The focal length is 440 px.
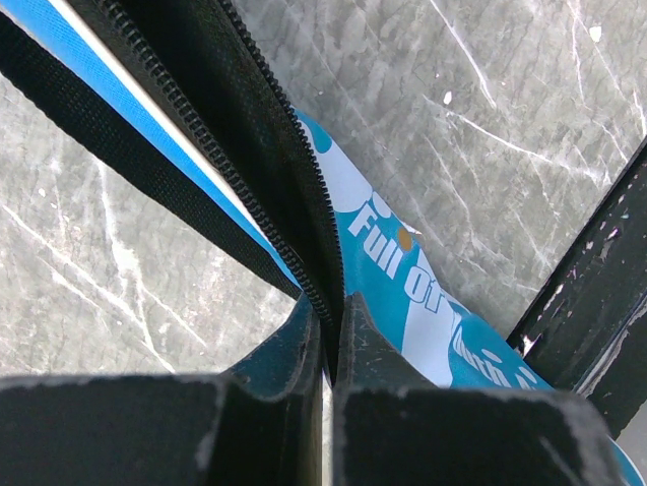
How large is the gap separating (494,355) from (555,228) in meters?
0.13

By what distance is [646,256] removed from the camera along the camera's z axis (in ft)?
0.99

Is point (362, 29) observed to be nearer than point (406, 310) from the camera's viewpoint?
No

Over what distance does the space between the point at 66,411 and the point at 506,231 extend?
30.3 cm

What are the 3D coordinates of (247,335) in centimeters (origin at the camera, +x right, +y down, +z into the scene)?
(-5.2, 6.4, 30.9)

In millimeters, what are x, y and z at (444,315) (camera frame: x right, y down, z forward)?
(53, 31, 187)

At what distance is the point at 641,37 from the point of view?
10.75 inches

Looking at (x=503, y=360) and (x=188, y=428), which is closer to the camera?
(x=188, y=428)

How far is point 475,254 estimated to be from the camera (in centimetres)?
30.1

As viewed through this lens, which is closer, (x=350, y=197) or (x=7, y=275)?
(x=350, y=197)

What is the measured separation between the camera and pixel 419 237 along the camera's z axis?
0.974ft

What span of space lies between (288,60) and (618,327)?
0.990 ft

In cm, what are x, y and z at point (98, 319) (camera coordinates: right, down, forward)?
(-15.0, 5.1, 30.4)

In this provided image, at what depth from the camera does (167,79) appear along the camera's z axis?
0.303 feet

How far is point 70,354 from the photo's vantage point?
309 mm

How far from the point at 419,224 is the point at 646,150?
0.551 ft

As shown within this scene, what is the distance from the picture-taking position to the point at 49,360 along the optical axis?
0.31m

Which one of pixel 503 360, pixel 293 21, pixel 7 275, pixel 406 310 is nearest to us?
pixel 406 310

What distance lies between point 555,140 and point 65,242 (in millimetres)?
330

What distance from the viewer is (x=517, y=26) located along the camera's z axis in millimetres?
271

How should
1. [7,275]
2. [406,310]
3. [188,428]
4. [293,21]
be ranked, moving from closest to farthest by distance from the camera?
[188,428] < [406,310] < [293,21] < [7,275]

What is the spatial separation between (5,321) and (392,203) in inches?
10.54

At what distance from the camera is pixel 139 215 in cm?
29.1
